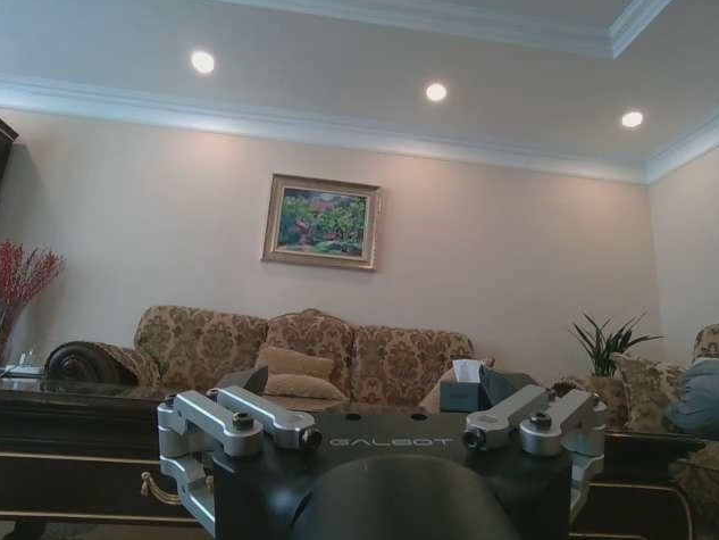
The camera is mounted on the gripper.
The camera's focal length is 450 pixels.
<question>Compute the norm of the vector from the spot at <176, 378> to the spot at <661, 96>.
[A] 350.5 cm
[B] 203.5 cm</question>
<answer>A</answer>
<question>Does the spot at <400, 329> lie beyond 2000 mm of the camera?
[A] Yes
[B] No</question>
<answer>A</answer>
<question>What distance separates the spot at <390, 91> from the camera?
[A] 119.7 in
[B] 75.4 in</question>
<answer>A</answer>
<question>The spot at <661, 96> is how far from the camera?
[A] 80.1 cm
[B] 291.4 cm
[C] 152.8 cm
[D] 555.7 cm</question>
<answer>B</answer>
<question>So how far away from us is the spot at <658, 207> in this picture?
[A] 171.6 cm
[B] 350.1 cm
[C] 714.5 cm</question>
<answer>B</answer>
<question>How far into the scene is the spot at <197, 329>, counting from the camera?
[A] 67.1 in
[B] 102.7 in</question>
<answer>B</answer>
